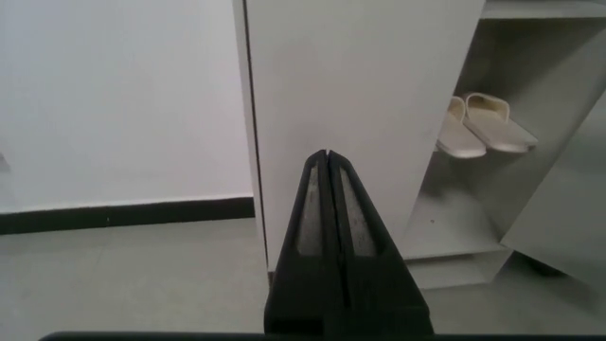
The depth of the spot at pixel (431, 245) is 707 mm.
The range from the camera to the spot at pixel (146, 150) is 765 mm.
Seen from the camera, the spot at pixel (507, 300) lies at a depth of 781 mm.
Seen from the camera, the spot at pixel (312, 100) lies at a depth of 392 mm.
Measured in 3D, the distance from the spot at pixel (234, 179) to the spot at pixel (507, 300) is 780 mm.
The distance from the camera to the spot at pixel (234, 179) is 856 mm.
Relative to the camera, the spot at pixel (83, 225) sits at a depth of 877 mm.
